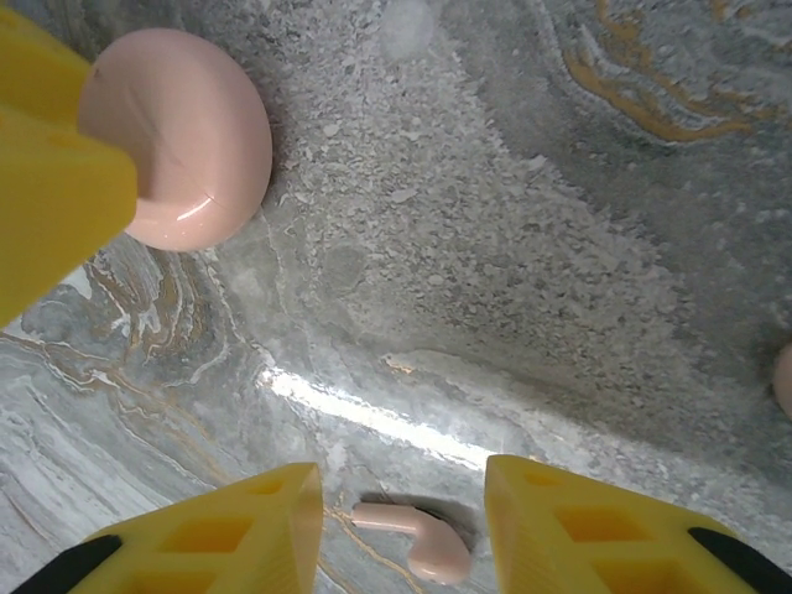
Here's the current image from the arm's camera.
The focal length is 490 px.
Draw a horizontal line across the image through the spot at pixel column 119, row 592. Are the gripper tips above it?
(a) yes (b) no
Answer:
(a)
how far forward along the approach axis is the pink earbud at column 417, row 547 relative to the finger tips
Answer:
1.1 cm
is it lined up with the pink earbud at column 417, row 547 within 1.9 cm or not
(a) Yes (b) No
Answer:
(b)
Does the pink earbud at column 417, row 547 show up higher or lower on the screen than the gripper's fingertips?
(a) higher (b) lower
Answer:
(b)
